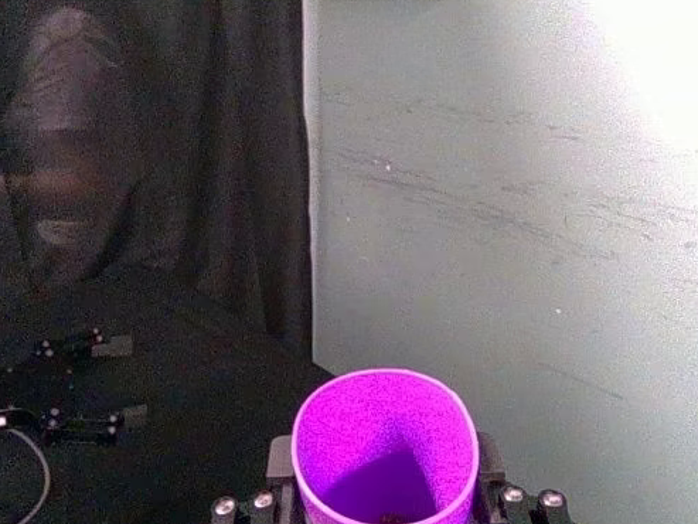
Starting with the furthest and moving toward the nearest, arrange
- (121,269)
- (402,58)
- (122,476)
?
(121,269) → (402,58) → (122,476)

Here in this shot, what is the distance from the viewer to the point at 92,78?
31.24 inches

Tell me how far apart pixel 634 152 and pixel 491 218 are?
8.21 inches

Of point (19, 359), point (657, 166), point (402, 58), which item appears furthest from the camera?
point (402, 58)

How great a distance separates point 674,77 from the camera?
1.932 ft

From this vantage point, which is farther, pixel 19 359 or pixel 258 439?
pixel 19 359

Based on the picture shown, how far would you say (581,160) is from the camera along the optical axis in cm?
68.1

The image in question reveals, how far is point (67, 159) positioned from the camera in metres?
0.812

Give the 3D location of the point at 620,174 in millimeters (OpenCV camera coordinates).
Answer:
(319, -102, 652)

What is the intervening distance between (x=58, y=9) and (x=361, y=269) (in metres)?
0.609

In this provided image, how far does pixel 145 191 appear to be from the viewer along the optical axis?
35.35 inches

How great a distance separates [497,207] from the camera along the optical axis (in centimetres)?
77.8

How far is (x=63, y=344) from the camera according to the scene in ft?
1.548

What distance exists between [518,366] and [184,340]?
47.6 cm

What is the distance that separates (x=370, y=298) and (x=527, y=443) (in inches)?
13.84

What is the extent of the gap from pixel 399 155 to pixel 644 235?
1.228 ft

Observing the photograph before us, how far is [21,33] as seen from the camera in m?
0.729

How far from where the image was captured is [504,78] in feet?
2.371

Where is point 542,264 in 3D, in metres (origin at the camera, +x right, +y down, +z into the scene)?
(0.262, 0.003, 0.753)

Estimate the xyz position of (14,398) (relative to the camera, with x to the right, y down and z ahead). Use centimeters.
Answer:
(-25.8, 10.6, 42.7)

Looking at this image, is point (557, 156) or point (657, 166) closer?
point (657, 166)

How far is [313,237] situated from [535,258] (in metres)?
0.450

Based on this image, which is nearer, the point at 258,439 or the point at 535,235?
the point at 258,439
